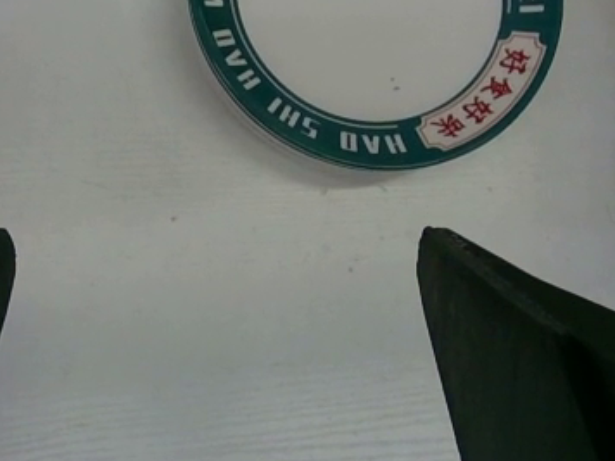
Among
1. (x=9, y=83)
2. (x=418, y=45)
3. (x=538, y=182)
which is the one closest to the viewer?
(x=9, y=83)

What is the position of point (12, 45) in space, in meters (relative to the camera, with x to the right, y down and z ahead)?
(-0.161, -0.100, 0.347)

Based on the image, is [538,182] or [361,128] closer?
[361,128]

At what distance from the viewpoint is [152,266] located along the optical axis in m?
0.358

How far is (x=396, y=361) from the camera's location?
1.256ft

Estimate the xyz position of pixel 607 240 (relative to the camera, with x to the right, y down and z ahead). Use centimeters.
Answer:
(17.3, 0.5, 41.2)

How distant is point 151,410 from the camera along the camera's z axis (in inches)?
13.98

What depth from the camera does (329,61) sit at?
369 millimetres

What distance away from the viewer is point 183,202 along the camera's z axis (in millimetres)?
363

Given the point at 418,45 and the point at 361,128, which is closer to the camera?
the point at 361,128

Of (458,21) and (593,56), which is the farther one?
(593,56)

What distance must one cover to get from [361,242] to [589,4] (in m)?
0.206

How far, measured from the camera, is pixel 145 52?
0.361 metres

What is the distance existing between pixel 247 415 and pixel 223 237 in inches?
3.72

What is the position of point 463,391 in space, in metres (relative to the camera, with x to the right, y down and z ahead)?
(0.028, 0.029, 0.128)

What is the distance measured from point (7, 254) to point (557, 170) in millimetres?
341

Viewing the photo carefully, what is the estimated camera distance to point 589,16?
1.367ft

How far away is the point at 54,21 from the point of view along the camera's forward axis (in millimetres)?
352

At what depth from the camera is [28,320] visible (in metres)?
0.344

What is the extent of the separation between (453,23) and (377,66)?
2.04 inches

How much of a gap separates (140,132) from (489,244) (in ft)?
0.676

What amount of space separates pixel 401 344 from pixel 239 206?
11.7 centimetres

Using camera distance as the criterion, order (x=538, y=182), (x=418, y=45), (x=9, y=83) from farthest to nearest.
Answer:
(x=538, y=182) > (x=418, y=45) > (x=9, y=83)
